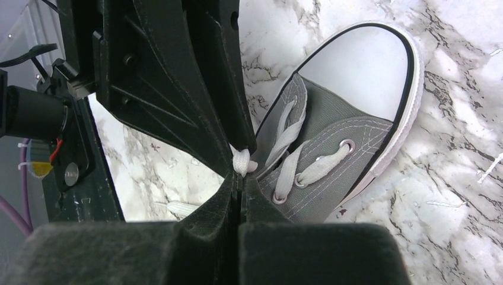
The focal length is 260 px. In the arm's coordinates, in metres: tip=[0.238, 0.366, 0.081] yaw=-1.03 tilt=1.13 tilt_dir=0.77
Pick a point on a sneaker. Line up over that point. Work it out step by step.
Sneaker: pixel (334, 129)
Spot straight below the gripper: (282, 182)
Offset right in the image ≈ 0.050 m
Offset up in the image ≈ 0.026 m
Image right, in the arm's axes = (cos(yaw), sin(yaw)) = (cos(-1.03), sin(-1.03)) = (0.515, -0.857)
Image up, in the arm's axes = (-sin(yaw), cos(yaw)) = (0.857, 0.515)
Move = offset right · image right + offset up · image up = 0.050 · (0.515, -0.857) + 0.026 · (0.857, 0.515) = (0.048, -0.029) m
Target = tip + move = (0.238, 0.366) + (0.048, -0.029) = (0.286, 0.337) m
Distance to move = √(0.048² + (-0.029)²) = 0.056 m
Lined up already (within 0.02 m)? 0.056 ≥ 0.02, so no
